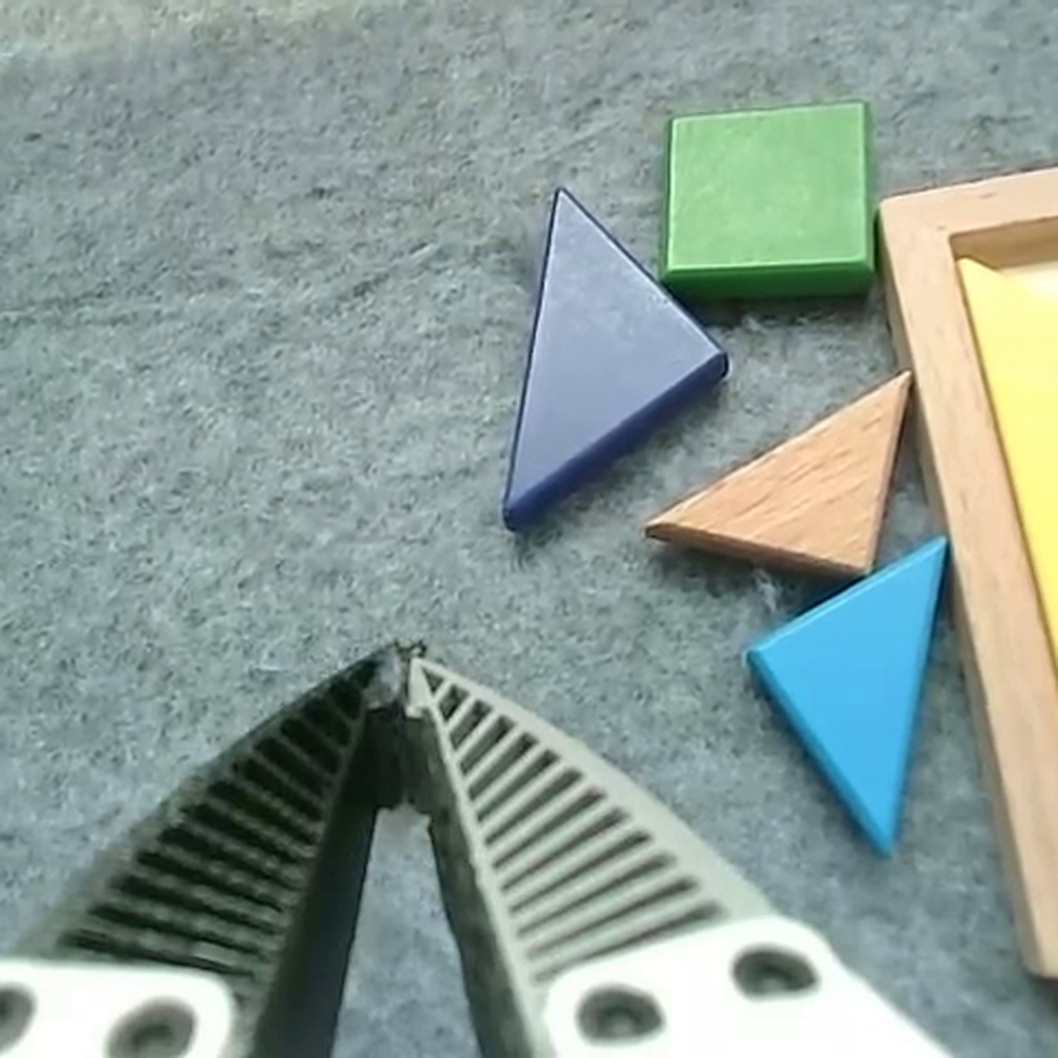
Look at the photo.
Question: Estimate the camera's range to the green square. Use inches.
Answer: 6.7 inches

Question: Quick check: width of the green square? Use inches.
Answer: 1.3 inches

